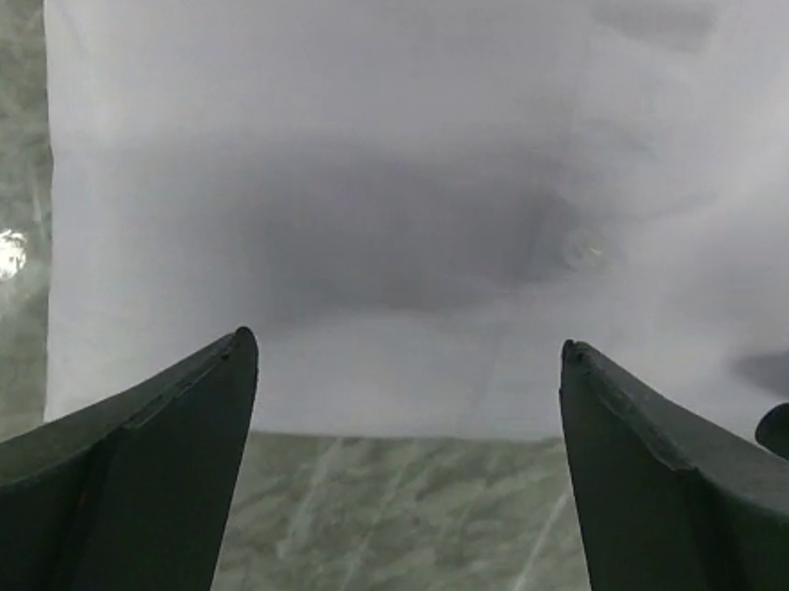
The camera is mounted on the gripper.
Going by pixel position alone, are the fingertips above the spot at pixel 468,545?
yes

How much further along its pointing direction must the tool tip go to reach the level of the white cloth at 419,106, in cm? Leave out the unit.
6.9

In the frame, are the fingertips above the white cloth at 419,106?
no

